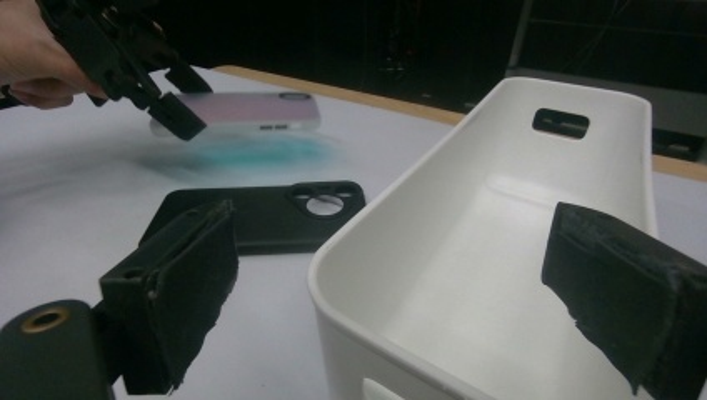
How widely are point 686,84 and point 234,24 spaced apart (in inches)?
71.18

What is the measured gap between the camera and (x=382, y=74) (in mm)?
1736

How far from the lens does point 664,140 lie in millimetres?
1672

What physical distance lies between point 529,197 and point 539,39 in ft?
5.105

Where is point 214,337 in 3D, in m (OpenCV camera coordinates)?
(-0.077, 0.077, 0.200)

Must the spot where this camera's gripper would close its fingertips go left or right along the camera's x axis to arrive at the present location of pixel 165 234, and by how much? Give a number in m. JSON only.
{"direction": "left", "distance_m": 0.047}

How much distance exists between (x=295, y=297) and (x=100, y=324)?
167 mm

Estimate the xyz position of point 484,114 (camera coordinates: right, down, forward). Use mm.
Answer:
(92, -59, 251)

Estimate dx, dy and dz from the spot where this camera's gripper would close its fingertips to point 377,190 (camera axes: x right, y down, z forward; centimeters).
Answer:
(1.3, -1.4, 21.1)

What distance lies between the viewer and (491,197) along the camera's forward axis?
314mm

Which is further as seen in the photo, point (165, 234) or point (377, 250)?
point (377, 250)

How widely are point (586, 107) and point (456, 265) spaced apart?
0.161 m

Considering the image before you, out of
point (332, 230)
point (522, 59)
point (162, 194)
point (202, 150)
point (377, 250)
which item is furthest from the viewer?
point (522, 59)

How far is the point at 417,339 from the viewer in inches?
7.92

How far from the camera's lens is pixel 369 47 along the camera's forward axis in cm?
153.1

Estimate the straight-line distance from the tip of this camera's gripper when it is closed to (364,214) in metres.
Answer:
0.027

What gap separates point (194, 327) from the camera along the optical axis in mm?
73

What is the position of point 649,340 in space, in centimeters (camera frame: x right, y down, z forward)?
(5.3, 2.5, 6.4)

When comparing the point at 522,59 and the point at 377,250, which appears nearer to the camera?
the point at 377,250

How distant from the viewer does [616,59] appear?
148.7 centimetres

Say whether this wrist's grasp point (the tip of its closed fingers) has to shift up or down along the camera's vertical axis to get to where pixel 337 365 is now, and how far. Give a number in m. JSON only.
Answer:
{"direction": "down", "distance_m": 0.047}

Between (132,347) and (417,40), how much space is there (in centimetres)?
217.4

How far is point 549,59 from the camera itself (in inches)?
62.20

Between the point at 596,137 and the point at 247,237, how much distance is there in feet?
0.902

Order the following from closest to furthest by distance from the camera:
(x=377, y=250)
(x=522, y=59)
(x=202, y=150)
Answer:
(x=377, y=250), (x=202, y=150), (x=522, y=59)

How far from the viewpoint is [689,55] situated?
1.374 m

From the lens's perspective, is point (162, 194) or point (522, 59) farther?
point (522, 59)
